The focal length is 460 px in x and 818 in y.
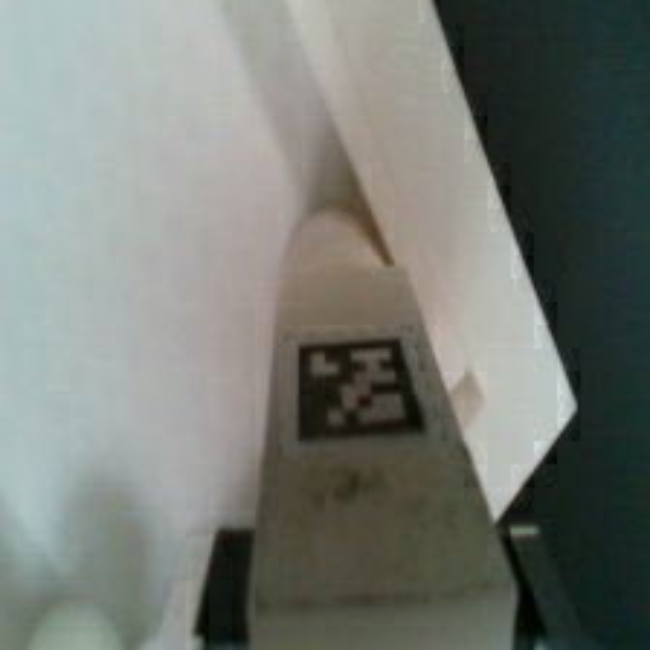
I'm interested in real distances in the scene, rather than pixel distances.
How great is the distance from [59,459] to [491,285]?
135 mm

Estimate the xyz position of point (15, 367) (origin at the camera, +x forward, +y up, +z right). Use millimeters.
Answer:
(141, -8, -96)

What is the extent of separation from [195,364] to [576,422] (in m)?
0.130

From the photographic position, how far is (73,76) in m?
0.128

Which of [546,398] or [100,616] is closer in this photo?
[546,398]

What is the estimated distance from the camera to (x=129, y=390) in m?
0.145

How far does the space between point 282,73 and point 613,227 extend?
0.364 feet

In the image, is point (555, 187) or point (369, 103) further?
point (555, 187)

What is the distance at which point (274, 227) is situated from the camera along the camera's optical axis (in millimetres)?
140

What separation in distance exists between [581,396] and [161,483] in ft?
0.473

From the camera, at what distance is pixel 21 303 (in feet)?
0.451

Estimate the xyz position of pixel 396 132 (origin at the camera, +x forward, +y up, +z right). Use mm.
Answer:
(112, 26, 16)

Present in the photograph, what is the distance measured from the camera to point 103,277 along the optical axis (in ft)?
0.454

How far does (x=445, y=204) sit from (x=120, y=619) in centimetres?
13.2

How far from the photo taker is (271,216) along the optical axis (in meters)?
0.140

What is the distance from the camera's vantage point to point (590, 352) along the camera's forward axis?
0.517ft

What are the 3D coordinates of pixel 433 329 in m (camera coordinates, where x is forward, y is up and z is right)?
(0.122, -0.001, 0.028)

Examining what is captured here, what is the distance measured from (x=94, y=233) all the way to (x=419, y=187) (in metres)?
0.094

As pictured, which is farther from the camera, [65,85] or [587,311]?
[587,311]

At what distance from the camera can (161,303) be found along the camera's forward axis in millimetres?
141

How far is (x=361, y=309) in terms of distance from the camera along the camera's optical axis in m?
0.099
